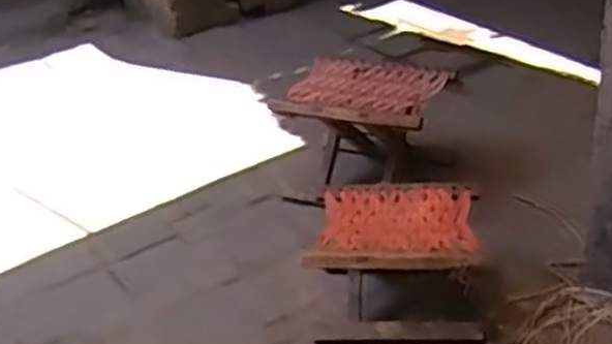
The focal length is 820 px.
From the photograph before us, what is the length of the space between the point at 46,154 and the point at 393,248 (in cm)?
145.4

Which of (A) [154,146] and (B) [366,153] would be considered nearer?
(B) [366,153]

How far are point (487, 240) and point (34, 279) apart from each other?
0.951 metres

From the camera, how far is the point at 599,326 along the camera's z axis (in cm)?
131.7

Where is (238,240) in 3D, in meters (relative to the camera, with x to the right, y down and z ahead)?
(-0.136, 0.138, 1.653)

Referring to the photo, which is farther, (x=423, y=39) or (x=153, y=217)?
(x=423, y=39)

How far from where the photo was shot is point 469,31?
261.5cm

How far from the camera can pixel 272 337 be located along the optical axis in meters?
1.443

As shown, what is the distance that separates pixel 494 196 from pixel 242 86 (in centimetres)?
99.9

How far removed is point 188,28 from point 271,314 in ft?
4.990

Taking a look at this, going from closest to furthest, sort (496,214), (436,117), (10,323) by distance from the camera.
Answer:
(10,323) → (496,214) → (436,117)

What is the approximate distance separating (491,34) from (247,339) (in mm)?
1518

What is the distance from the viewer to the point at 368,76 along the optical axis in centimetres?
176.7

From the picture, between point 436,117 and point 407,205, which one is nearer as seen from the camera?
point 407,205

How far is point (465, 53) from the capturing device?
252.3 cm

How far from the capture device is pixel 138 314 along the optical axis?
4.900 ft

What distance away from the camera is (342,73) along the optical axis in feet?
5.873

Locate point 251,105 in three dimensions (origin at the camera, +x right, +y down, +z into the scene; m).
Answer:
(-0.163, -0.200, 2.496)

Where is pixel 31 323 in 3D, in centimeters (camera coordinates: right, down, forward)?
(-50.4, 28.0, 151.9)

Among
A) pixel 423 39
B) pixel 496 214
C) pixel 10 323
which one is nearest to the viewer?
pixel 10 323

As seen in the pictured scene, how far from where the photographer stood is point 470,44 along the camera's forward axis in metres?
2.546

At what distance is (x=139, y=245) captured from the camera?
5.582ft

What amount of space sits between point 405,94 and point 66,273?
2.547 feet
